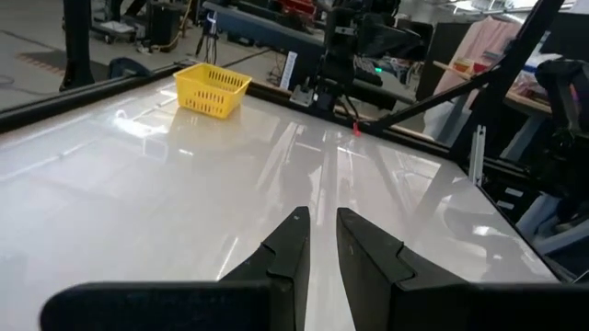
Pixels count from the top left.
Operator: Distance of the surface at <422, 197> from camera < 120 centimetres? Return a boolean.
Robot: true
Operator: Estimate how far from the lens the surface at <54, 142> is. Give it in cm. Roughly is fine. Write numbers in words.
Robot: thirty-six centimetres
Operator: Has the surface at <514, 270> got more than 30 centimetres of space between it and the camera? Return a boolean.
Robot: true
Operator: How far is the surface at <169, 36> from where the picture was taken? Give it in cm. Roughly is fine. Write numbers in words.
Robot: four hundred twenty-seven centimetres
